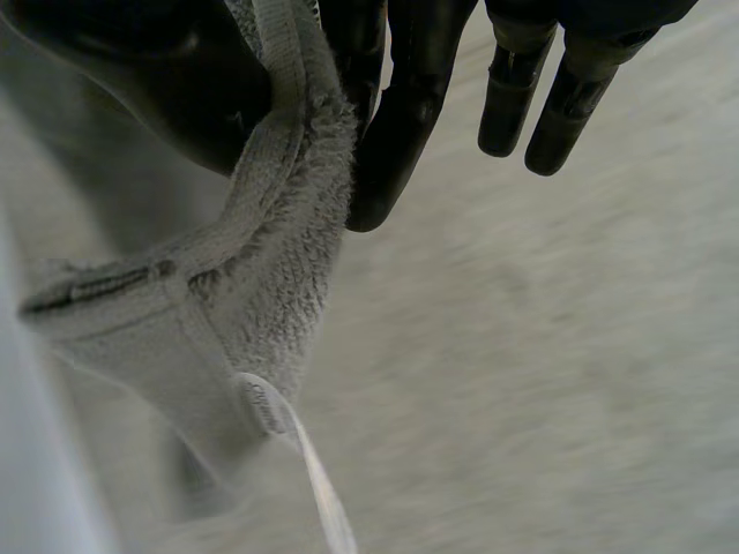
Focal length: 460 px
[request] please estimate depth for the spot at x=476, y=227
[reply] Around 58.3 centimeters.
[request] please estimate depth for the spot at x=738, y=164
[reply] Around 60.2 centimeters.
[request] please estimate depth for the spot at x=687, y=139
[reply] Around 60.6 centimeters.
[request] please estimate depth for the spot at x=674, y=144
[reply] Around 60.5 centimeters.
